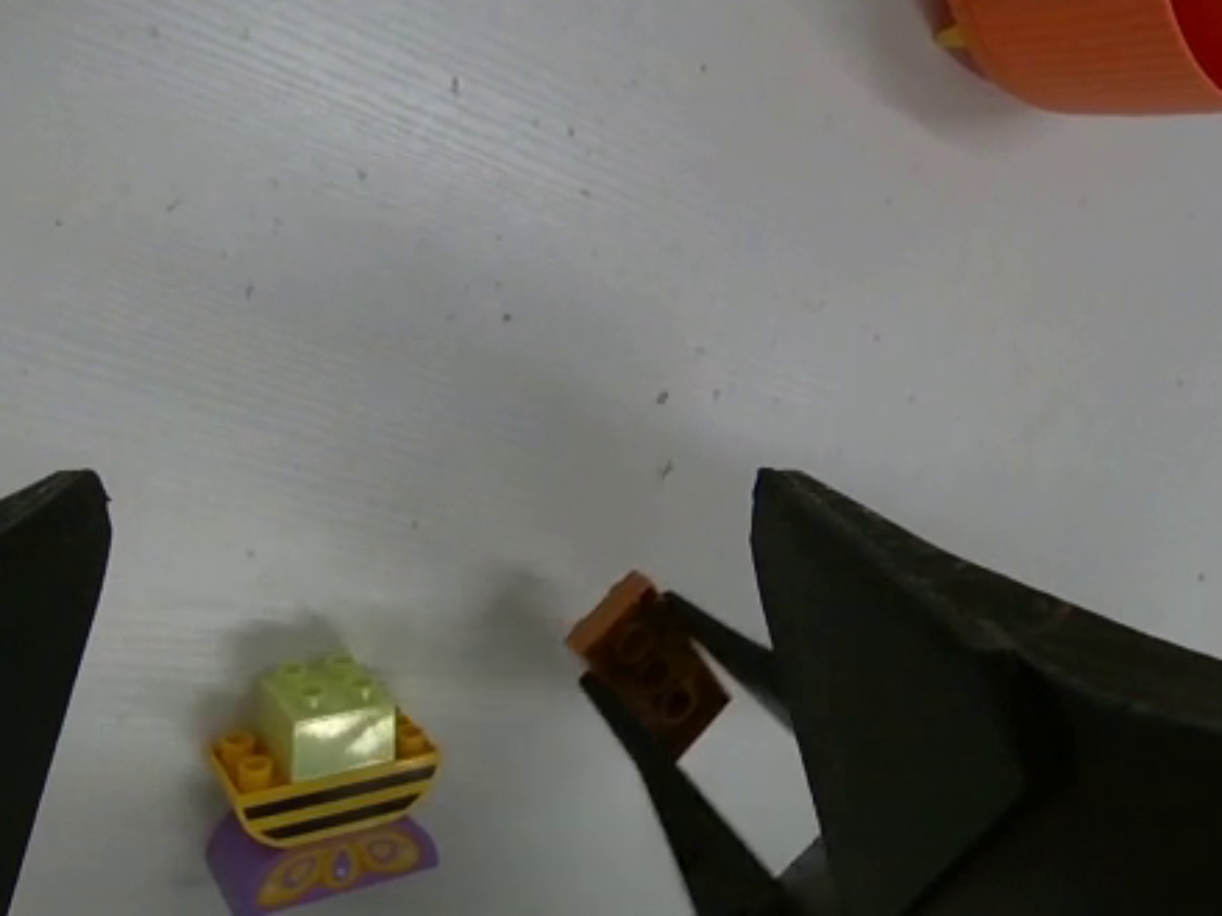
> Is the orange-brown brick seen at x=633, y=644 too big across to fit between gripper fingers set to 1 cm?
Yep
> In the robot's view, is the pale green brick seen at x=324, y=708 narrower than 3 cm?
Nope
> From the pale green brick seen at x=324, y=708 to the orange-brown brick seen at x=633, y=644: what is the 3D move in camera-relative left/right, up/down and forward/back? (Unit: centimetres) Use signs: + is right and down and forward.
9.1, -1.2, 2.4
